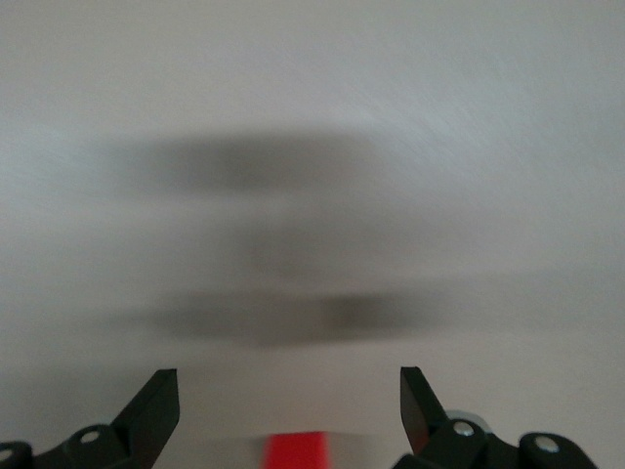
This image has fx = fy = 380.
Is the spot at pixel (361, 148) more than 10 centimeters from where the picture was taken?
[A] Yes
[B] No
A
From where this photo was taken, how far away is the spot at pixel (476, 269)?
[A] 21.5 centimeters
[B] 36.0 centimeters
A
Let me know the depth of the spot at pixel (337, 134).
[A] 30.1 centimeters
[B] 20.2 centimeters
B
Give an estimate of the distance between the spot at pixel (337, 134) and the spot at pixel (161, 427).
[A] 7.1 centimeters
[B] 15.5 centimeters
B
